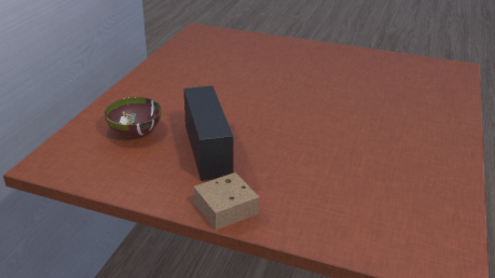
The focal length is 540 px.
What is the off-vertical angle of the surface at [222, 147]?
Approximately 0 degrees
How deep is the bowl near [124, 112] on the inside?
Approximately 4.8 centimeters
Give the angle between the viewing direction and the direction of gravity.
Approximately 57 degrees
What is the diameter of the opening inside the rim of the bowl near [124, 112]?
Approximately 11.6 centimeters
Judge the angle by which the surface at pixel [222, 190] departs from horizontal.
Approximately 0 degrees
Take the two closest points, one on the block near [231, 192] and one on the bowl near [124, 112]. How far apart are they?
Approximately 22.3 centimeters
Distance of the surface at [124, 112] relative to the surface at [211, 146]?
Approximately 30.0 centimeters
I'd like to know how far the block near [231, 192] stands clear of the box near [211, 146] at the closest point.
Approximately 3.5 centimeters
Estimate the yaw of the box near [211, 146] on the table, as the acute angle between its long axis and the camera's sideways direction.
Approximately 76 degrees
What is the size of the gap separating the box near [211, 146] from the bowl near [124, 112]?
Approximately 5.0 centimeters
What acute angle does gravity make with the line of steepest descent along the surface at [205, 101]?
Approximately 90 degrees
